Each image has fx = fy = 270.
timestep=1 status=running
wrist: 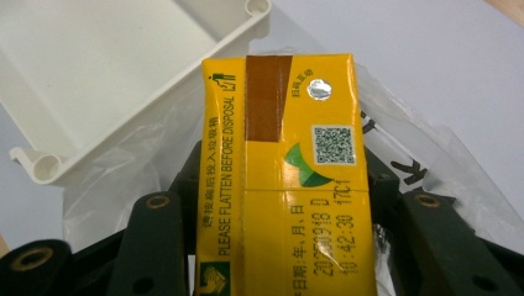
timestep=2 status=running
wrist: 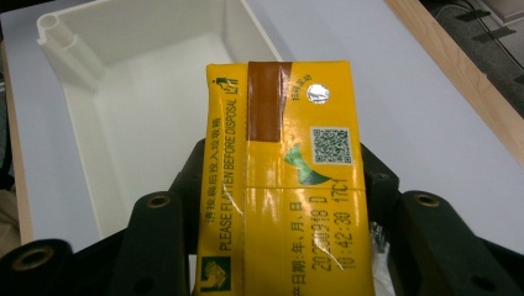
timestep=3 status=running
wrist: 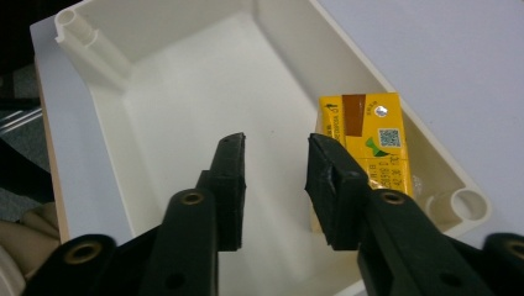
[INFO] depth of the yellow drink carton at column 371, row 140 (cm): 12.7
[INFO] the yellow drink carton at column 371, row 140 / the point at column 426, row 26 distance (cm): 22.4
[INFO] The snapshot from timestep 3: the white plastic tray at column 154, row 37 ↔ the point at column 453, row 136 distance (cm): 30.6
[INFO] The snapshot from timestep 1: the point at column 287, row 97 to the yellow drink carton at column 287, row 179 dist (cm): 2.4
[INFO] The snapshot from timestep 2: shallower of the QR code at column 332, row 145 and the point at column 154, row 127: QR code at column 332, row 145
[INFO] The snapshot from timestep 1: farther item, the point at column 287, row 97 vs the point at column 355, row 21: point at column 355, row 21
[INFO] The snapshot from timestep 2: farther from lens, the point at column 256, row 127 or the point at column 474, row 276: point at column 256, row 127
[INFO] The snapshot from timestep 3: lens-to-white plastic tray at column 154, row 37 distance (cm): 28.5
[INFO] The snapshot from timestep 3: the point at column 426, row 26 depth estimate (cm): 27.3
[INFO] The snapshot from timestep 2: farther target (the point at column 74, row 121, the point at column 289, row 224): point at column 74, row 121
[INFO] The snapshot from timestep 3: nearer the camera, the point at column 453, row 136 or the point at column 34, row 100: point at column 453, row 136
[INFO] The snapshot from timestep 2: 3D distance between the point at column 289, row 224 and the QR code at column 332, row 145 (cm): 2.5
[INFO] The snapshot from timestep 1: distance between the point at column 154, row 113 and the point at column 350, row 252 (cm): 15.2
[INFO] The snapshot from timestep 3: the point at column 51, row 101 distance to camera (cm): 30.3
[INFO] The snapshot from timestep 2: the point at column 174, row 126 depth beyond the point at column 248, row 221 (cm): 23.0
